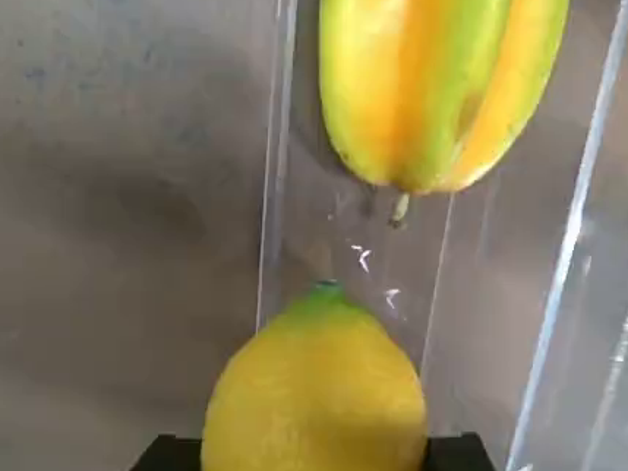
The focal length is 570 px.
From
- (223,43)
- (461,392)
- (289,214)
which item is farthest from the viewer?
(461,392)

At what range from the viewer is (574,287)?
0.815 feet

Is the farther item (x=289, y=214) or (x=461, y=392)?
(x=461, y=392)

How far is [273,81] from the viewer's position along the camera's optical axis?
0.197 m

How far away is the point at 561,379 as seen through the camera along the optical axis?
0.263 metres

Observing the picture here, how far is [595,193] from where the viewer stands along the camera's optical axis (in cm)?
23.6

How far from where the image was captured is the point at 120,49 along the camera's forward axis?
186mm

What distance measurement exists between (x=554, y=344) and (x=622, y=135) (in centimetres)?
9.8

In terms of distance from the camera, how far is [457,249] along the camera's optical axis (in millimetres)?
231

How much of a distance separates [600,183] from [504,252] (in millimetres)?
51

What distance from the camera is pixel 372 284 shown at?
22.7 centimetres

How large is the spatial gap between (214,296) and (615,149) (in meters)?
0.175

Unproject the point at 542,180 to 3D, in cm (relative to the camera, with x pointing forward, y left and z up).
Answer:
(22.9, -9.4, 2.3)

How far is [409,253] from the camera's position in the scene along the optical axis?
22.7 centimetres

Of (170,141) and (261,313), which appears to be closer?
(170,141)

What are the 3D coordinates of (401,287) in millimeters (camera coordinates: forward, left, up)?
(231, -36, -21)

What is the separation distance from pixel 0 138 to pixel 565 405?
26.4cm

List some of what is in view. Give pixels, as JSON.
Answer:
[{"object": "clear rack", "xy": [372, 247]}]
